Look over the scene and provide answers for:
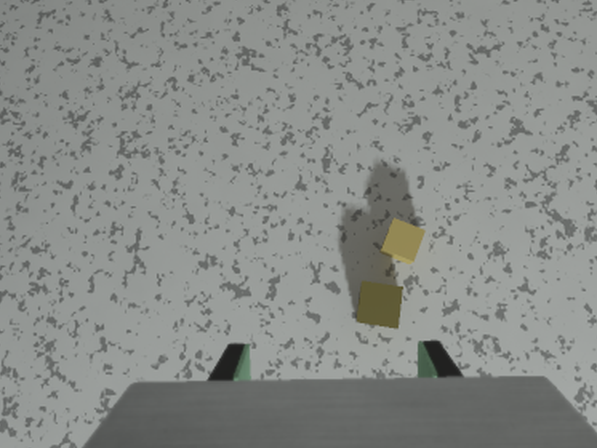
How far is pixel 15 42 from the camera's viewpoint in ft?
1.52

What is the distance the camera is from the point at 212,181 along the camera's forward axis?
1.353 feet

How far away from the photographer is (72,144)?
1.428ft

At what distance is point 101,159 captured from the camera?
1.408 ft

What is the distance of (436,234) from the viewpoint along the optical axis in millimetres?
380

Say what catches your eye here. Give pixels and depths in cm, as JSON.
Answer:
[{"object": "cube", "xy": [380, 304], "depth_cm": 34.3}]

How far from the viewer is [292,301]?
15.13 inches

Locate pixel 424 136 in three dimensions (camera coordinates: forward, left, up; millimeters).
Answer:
(396, -119, 82)

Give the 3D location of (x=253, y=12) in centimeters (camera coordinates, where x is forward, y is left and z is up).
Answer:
(44.0, 4.4, 21.6)

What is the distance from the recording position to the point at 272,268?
0.39m

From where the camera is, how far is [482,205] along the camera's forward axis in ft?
1.25
